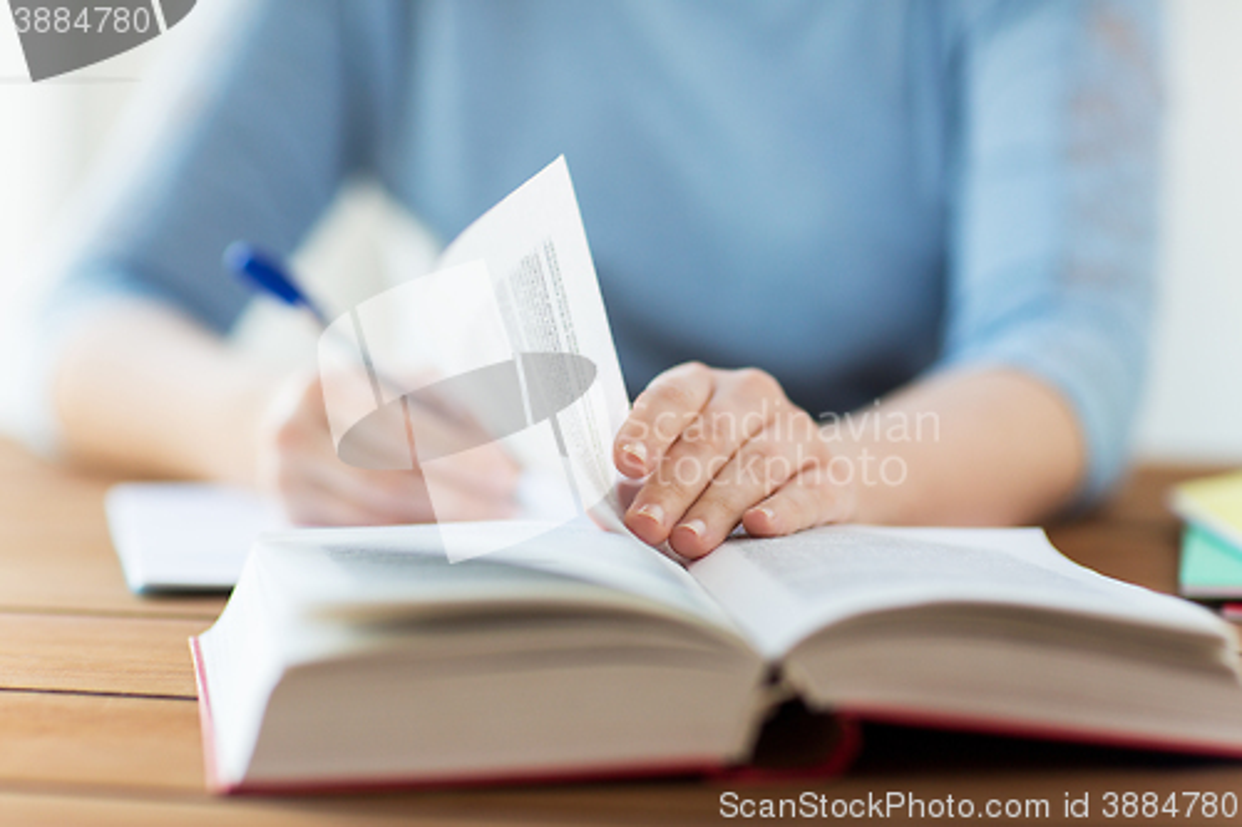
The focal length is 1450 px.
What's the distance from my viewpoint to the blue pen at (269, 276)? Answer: 49.6 cm
